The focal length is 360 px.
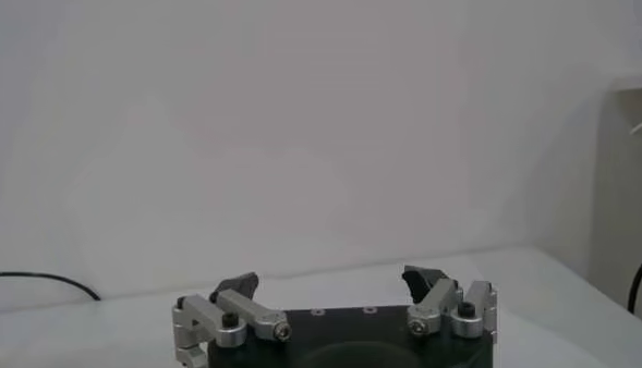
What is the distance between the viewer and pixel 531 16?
481mm

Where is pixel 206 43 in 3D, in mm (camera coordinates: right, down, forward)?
(-162, -198, 506)

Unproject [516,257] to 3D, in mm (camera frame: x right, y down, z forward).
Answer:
(279, 105, 515)

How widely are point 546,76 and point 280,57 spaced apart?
0.366 meters

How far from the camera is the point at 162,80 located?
1.711 feet

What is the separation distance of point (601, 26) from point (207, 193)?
59.2cm

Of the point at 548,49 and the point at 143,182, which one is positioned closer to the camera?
the point at 548,49

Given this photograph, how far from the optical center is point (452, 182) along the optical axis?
0.536 m

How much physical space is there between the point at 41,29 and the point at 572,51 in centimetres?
74.8

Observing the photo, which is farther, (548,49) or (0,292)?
(0,292)

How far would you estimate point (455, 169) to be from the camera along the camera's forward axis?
1.744 feet

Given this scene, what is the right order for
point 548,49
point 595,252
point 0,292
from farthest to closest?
point 0,292
point 595,252
point 548,49

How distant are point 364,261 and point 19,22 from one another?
2.063 feet

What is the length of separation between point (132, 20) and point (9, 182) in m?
0.347

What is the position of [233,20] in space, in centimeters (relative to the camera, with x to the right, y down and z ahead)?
(-12.1, -22.6, 49.7)

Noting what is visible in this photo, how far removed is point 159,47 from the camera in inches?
20.14

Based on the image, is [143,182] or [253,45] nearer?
[253,45]

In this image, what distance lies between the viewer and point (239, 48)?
1.658ft

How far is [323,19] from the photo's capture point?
19.31 inches

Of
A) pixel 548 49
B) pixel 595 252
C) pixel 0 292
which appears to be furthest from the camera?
pixel 0 292

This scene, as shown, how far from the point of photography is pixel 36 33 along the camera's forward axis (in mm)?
519

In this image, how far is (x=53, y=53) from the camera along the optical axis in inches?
20.59

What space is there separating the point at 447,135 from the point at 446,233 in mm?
149
